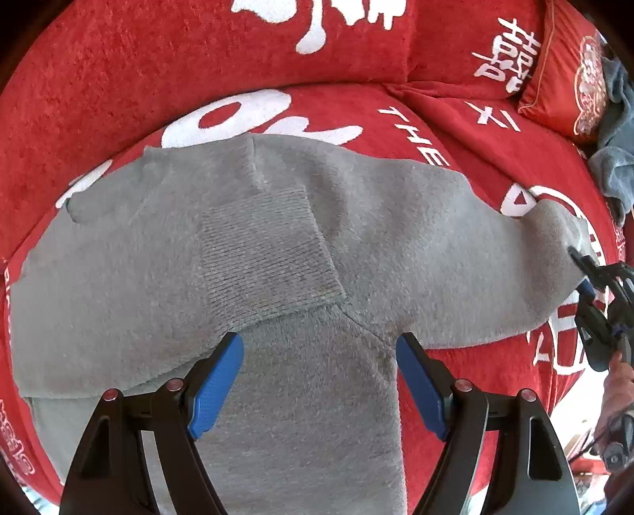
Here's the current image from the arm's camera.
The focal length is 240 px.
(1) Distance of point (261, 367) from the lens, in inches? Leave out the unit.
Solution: 5.3
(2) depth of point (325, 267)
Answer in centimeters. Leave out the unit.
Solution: 15.0
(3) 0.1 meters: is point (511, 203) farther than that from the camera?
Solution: Yes
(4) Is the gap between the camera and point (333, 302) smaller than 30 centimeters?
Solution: Yes
